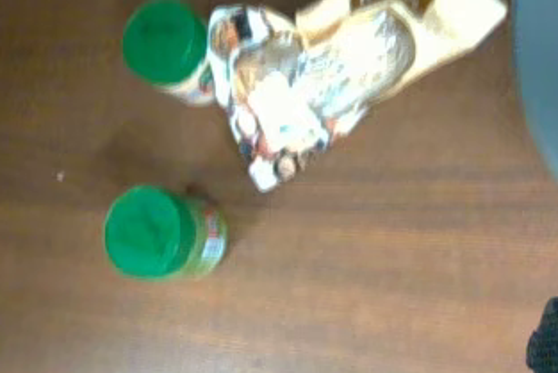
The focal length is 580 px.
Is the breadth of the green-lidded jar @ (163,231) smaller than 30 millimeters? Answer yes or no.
no
